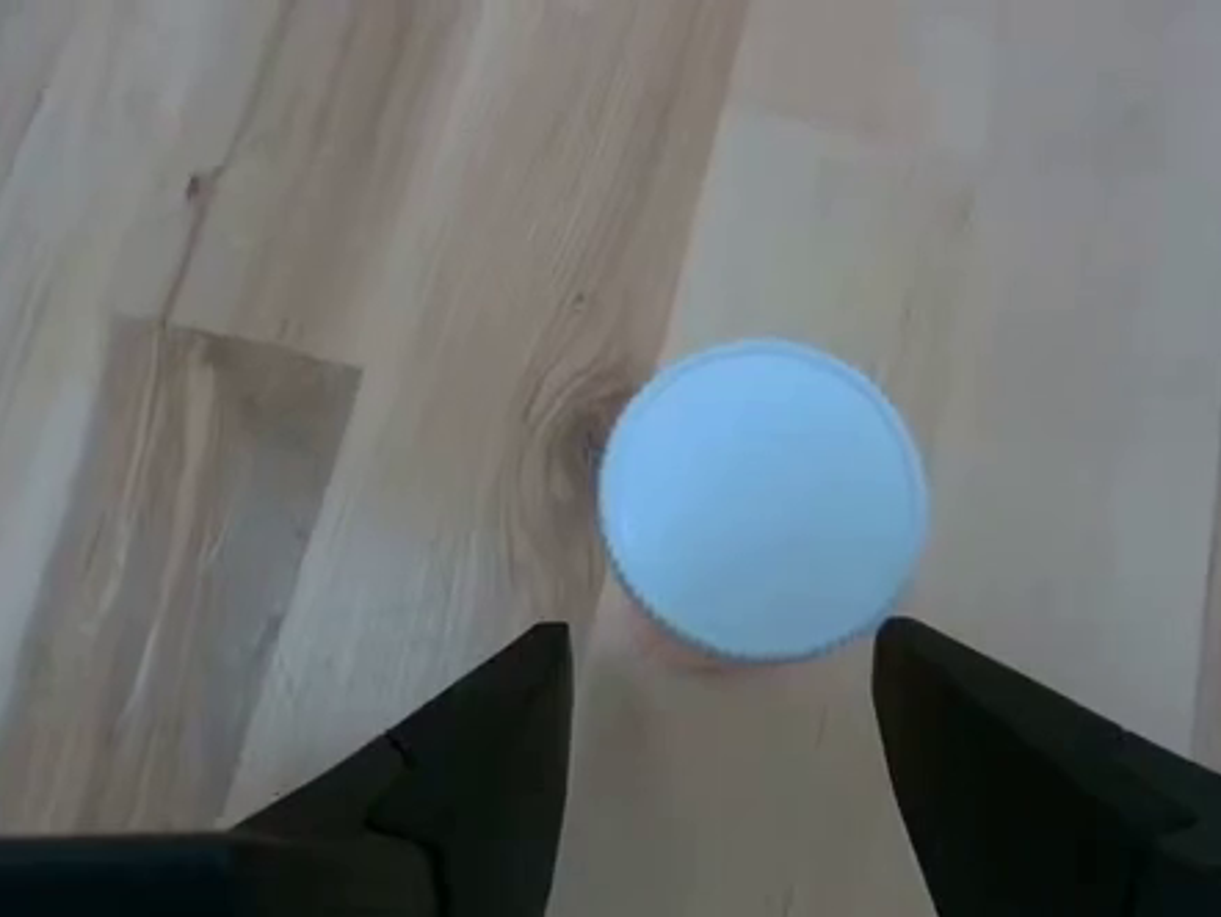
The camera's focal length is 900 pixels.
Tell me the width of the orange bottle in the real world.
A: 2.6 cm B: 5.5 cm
A
